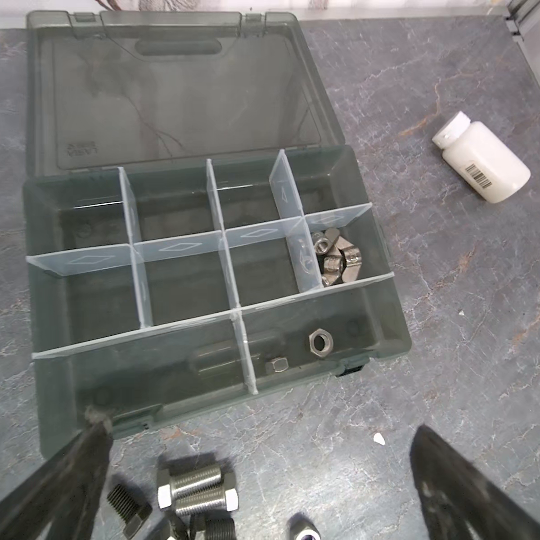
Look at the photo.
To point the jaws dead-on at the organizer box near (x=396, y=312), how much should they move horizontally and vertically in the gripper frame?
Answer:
12.8 cm right / 7.3 cm down
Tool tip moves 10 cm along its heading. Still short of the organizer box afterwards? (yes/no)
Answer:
yes
